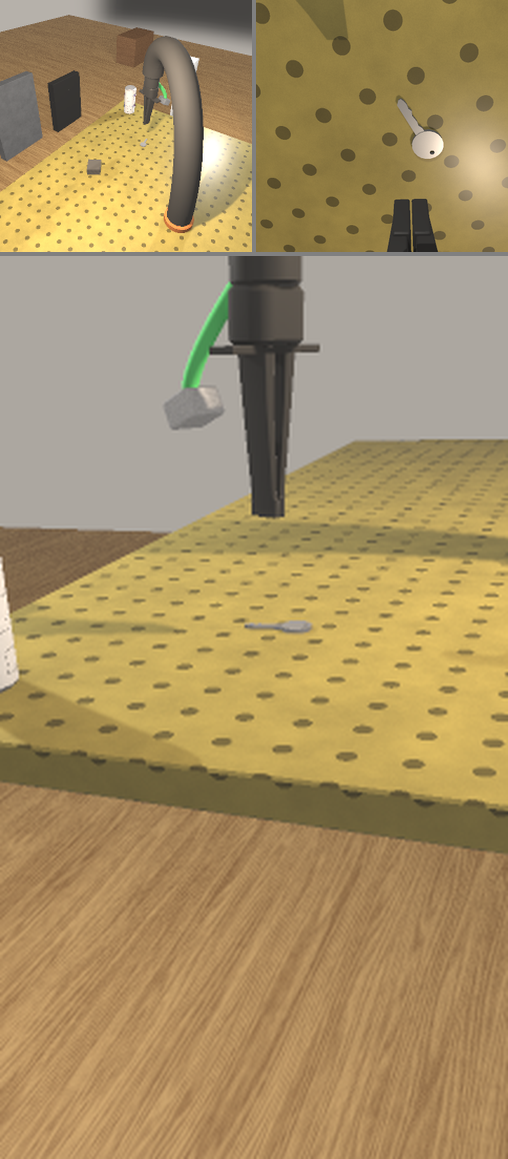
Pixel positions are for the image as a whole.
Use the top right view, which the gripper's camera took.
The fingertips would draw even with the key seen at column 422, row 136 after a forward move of 0.093 meters.
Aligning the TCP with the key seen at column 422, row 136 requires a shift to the right.
